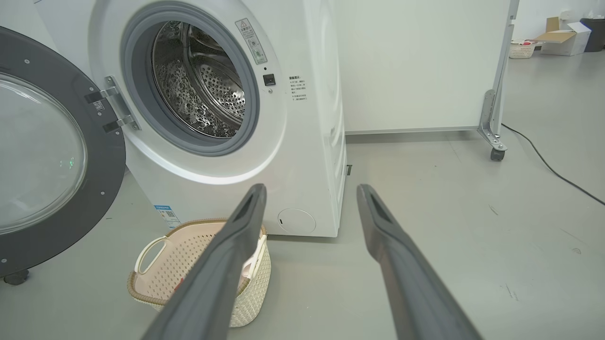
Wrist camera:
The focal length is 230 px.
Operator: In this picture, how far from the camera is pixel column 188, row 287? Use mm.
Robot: 64
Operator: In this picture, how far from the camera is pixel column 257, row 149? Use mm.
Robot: 583
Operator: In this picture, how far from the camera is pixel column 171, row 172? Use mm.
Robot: 665
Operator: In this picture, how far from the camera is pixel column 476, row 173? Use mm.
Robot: 869
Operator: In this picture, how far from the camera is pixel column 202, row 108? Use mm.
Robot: 675
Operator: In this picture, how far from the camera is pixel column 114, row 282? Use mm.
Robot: 716
